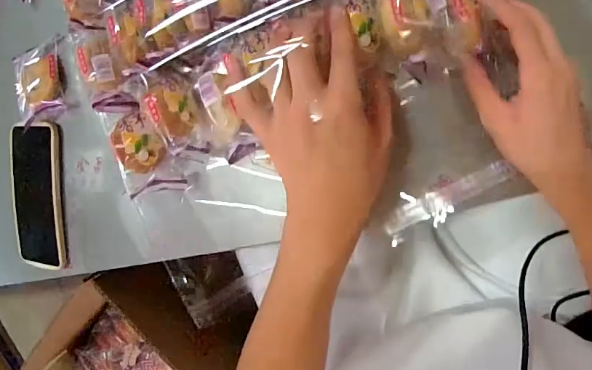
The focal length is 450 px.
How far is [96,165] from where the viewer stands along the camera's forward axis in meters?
0.466

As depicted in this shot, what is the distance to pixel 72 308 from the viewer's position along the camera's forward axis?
71.1 cm

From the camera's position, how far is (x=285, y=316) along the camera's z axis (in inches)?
12.94

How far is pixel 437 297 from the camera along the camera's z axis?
16.77 inches

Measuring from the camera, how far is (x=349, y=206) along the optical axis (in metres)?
0.308

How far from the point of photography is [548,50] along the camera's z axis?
10.46 inches

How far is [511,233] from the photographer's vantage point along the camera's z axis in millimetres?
423

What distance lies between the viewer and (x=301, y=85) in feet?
1.008

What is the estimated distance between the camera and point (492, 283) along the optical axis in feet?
1.345
